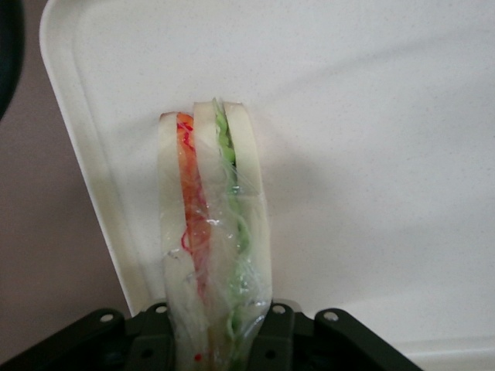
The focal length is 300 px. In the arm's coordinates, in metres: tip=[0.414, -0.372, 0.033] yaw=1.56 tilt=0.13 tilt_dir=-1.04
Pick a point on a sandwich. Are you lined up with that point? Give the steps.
Sandwich: pixel (213, 231)
Spot straight below the gripper: (236, 257)
Gap right in the picture ≈ 0.003 m
Gap up in the picture ≈ 0.048 m
Picture right, in the arm's axes = (cos(yaw), sin(yaw)) = (cos(1.56), sin(1.56)) = (0.011, 1.000)
Picture up, in the arm's axes = (-sin(yaw), cos(yaw)) = (-1.000, 0.011)
Move = gap right × picture right + gap up × picture up = 0.003 × (0.011, 1.000) + 0.048 × (-1.000, 0.011) = (-0.048, 0.004) m
Target = tip + move = (0.414, -0.372) + (-0.048, 0.004) = (0.366, -0.368) m
Distance to move = √((-0.048)² + 0.004²) = 0.048 m
Lined up (within 0.02 m)? 0.048 ≥ 0.02, so no
